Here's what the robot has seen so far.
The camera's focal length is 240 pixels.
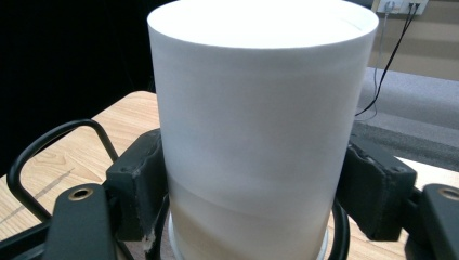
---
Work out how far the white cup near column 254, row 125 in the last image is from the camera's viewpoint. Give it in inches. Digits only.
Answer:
2.0
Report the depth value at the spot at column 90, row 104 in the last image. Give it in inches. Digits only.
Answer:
42.3
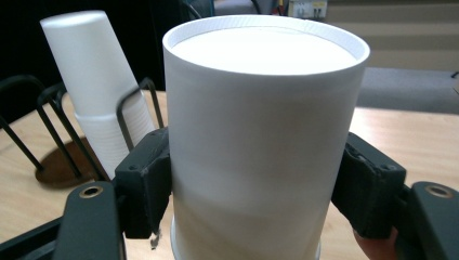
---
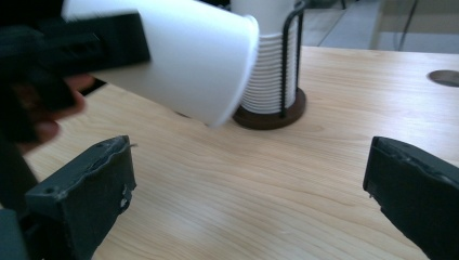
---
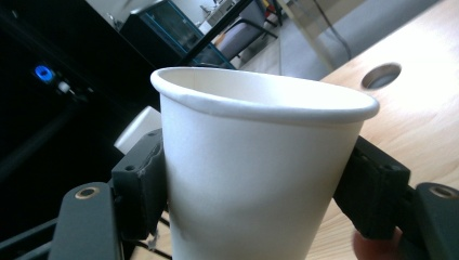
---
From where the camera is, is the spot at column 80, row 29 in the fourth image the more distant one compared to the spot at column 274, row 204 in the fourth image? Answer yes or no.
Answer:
yes
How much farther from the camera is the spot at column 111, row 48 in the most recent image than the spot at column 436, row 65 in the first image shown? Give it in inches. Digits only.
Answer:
8.9
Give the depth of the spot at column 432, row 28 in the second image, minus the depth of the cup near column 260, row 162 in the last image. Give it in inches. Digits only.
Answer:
43.3
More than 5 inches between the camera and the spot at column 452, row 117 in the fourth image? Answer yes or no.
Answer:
yes
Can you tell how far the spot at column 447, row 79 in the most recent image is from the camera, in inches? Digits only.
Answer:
9.6
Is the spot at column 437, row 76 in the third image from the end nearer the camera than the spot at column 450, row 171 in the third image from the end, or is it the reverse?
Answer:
spot at column 450, row 171 in the third image from the end
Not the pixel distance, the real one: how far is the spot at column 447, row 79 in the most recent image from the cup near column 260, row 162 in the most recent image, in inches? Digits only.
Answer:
11.8
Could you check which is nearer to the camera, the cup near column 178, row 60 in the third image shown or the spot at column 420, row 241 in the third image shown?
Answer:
spot at column 420, row 241 in the third image shown
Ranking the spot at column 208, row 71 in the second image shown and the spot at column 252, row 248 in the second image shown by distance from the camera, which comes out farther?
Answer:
spot at column 252, row 248 in the second image shown
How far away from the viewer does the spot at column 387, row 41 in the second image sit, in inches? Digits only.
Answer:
48.7
